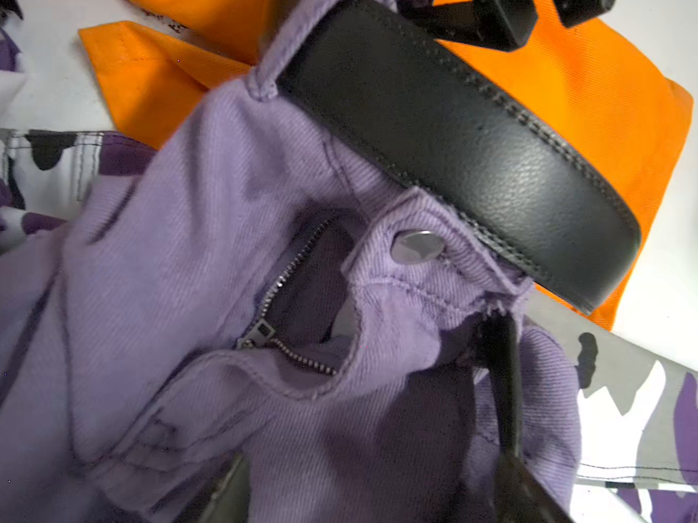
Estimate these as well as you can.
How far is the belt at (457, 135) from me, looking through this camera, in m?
About 0.080 metres
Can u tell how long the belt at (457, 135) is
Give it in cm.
About 9.9 centimetres
